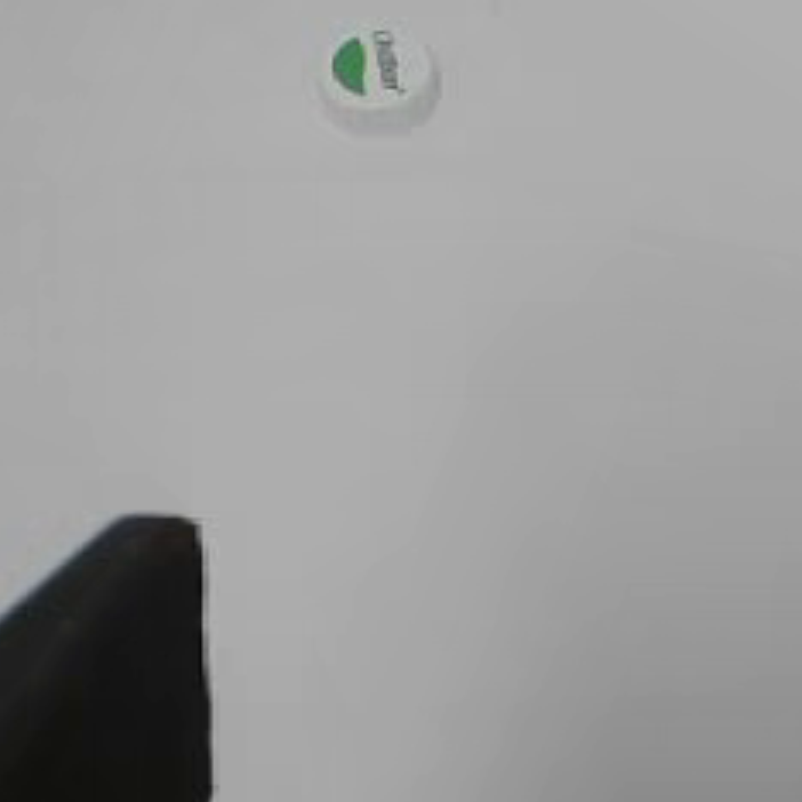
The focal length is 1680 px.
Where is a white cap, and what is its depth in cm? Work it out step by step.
Position in the image: (375, 73)
Edges: (317, 78), (436, 78)
Apparent span = 436 - 317 = 119 px
Physical span ≈ 3.2 cm
Distance = focal length × physical span / apparent span = 1680 × 3.2 / 119 = 45.2 cm
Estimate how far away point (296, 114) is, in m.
0.450
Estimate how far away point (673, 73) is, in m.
0.466
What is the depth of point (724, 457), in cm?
39.5
